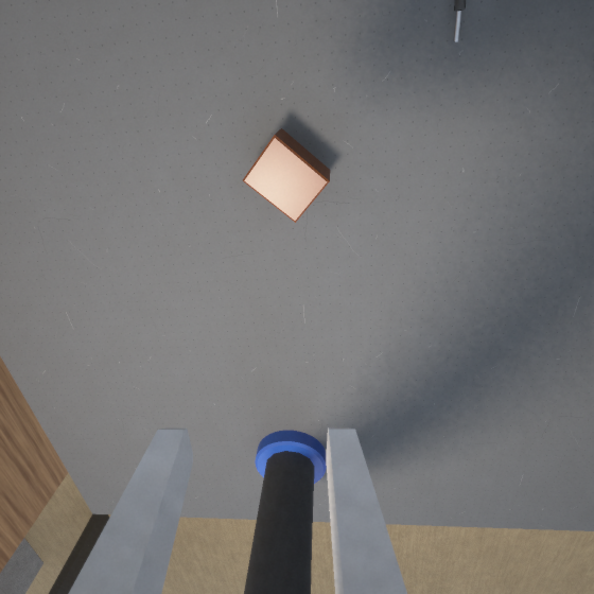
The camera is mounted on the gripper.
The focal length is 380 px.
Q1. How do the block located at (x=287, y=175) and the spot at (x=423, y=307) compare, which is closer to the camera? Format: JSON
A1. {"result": "block located at (x=287, y=175)"}

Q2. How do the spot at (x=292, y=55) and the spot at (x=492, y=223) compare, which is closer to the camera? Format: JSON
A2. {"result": "spot at (x=292, y=55)"}

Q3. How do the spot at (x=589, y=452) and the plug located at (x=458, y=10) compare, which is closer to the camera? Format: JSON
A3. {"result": "plug located at (x=458, y=10)"}

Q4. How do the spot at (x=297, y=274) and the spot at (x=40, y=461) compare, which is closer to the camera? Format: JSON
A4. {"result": "spot at (x=297, y=274)"}

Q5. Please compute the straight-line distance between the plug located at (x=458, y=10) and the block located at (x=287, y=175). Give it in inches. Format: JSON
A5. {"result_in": 6.1}

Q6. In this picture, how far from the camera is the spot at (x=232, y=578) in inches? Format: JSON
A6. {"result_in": 94.1}

